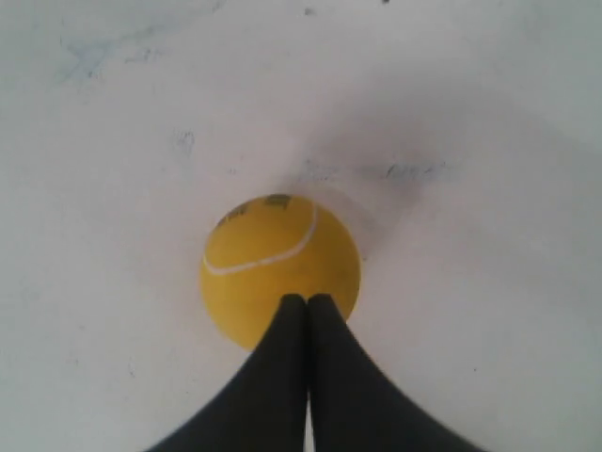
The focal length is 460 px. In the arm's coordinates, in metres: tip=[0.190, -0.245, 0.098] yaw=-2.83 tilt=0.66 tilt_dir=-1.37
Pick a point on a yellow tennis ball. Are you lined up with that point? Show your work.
Yellow tennis ball: pixel (278, 245)
Spot straight below the gripper: (286, 335)
Offset right in the picture: about -0.006 m
Offset up in the picture: about 0.027 m
Picture right, in the arm's axes = (cos(yaw), sin(yaw)) = (cos(-2.83), sin(-2.83)) = (-0.952, -0.307)
Picture up, in the arm's axes = (-sin(yaw), cos(yaw)) = (0.307, -0.952)
Move = offset right * picture right + offset up * picture up = -0.006 * (-0.952, -0.307) + 0.027 * (0.307, -0.952) = (0.014, -0.024) m
Goal = tip + move = (0.190, -0.245) + (0.014, -0.024) = (0.204, -0.269) m
Distance to move = sqrt(0.014^2 + (-0.024)^2) = 0.028 m
Lined up (within 0.02 m)? 0.028 >= 0.02, so no
